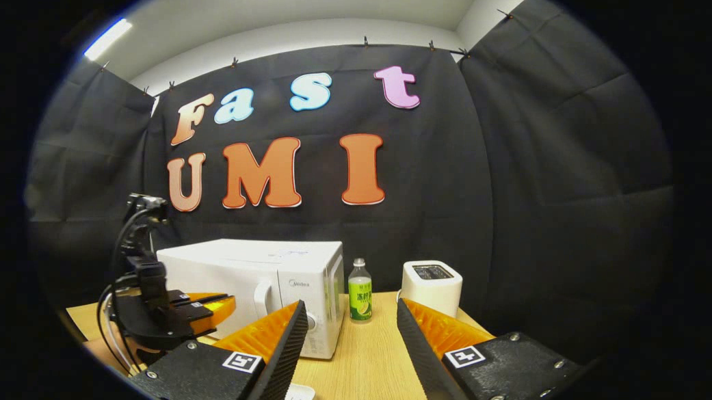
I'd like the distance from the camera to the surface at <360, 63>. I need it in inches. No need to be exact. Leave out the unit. 32
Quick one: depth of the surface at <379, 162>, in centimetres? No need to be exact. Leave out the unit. 79
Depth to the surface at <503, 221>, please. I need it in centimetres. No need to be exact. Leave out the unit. 70
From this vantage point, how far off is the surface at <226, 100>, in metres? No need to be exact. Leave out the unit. 0.81
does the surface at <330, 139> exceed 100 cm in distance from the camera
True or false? False.
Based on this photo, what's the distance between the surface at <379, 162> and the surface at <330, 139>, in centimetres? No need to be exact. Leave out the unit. 21
